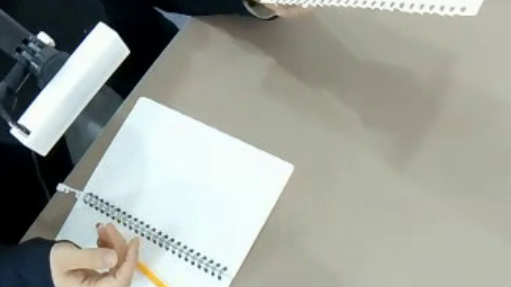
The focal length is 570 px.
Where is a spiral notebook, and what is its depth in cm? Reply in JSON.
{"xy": [182, 185], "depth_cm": 63.2}
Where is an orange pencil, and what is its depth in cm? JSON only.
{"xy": [143, 268], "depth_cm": 60.0}
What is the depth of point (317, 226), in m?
0.606
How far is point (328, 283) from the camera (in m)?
0.582
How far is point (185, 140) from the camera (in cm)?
65.3
